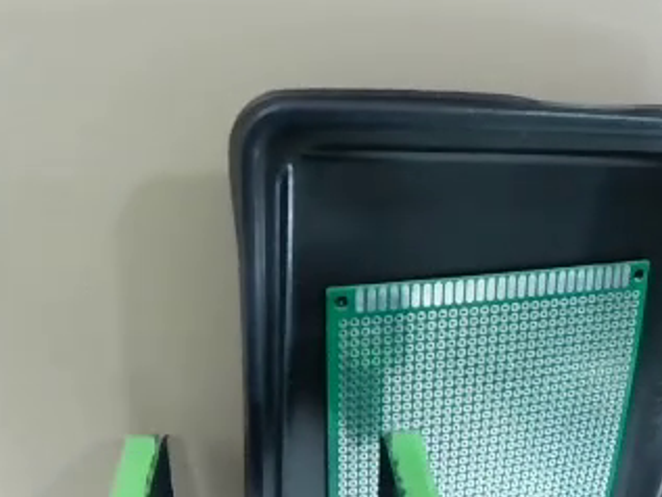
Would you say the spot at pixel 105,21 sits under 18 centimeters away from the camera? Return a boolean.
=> true
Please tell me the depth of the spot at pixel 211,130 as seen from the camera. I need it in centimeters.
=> The spot at pixel 211,130 sits about 14.7 centimeters away.
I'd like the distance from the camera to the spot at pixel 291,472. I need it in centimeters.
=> Around 17.3 centimeters.
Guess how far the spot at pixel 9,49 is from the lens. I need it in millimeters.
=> That's 134 millimeters.
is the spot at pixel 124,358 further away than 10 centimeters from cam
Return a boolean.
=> true
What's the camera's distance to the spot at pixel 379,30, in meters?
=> Approximately 0.147 meters.
